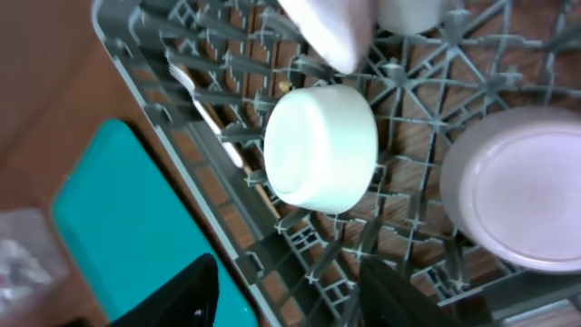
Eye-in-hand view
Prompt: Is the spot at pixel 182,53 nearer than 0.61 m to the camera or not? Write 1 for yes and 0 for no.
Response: 1

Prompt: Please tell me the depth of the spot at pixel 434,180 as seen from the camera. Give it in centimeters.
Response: 28.4

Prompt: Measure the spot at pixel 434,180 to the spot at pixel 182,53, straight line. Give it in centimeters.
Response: 31.8

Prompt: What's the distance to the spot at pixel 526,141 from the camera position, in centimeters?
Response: 18.1

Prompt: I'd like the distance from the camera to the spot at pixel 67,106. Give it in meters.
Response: 0.542

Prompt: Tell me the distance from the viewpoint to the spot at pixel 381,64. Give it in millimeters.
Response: 286

